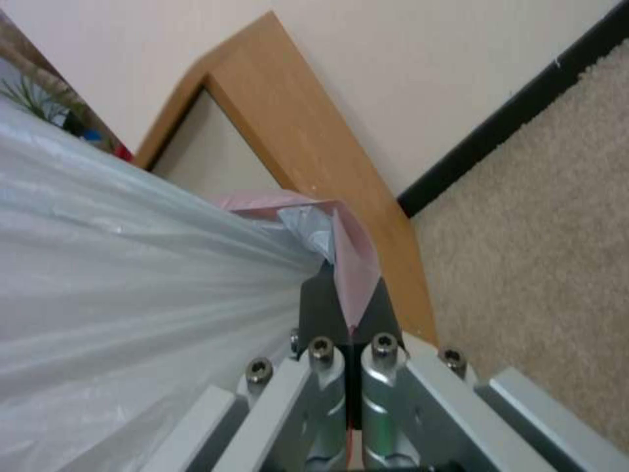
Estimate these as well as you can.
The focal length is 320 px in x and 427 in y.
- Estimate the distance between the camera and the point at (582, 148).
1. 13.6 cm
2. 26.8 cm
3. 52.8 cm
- 3.
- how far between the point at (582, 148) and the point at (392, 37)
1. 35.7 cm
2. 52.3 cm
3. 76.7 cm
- 1.
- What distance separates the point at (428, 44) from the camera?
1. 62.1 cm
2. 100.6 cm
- 1.
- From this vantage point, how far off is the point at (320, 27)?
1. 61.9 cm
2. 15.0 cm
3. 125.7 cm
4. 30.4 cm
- 1.
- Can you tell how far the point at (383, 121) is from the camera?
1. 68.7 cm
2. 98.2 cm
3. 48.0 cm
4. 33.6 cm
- 1.
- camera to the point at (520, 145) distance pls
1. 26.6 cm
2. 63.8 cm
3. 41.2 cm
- 2.
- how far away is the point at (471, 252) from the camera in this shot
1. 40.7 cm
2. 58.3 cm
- 2.
